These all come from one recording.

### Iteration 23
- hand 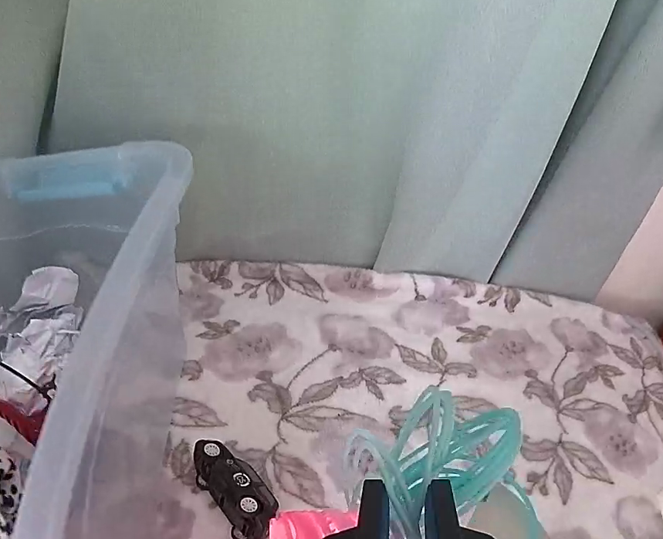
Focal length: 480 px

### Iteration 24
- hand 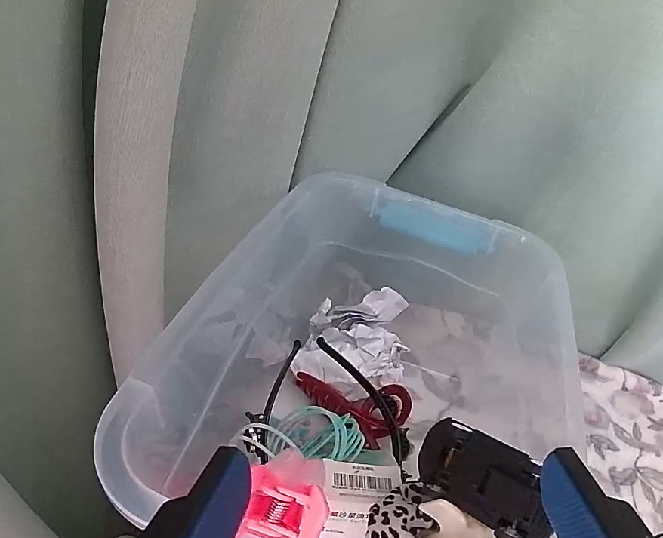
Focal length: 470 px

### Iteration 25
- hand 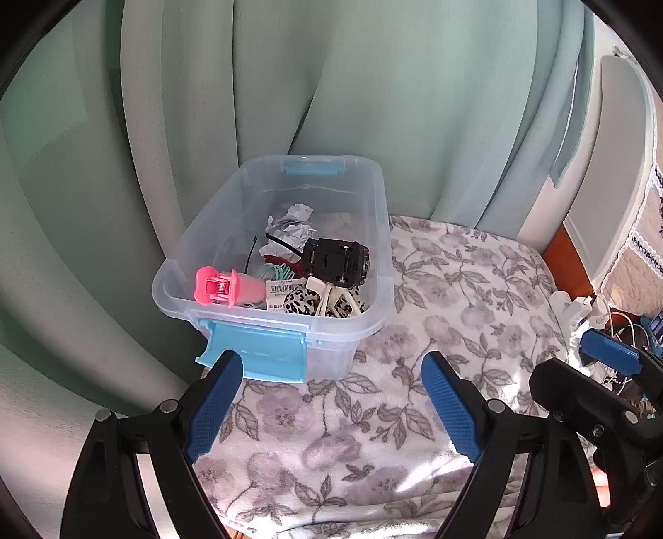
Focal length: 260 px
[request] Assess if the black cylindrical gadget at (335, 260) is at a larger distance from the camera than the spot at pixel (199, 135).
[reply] no
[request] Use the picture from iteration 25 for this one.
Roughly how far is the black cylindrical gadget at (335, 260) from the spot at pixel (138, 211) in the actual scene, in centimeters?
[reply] 27.8 cm
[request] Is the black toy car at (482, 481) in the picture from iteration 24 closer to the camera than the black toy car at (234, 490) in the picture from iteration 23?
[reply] yes
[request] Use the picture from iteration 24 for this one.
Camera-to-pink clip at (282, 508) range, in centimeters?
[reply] 13.7 cm
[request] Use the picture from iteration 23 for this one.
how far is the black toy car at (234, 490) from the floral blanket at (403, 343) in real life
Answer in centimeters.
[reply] 18.9 cm
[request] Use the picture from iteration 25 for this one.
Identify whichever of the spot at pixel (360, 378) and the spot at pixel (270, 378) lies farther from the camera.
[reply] the spot at pixel (360, 378)
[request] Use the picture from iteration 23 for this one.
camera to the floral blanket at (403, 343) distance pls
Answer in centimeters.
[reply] 37.8 cm
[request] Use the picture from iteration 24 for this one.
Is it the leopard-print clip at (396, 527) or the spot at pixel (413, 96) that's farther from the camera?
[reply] the spot at pixel (413, 96)
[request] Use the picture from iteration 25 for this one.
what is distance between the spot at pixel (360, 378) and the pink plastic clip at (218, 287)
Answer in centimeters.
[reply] 21.0 cm
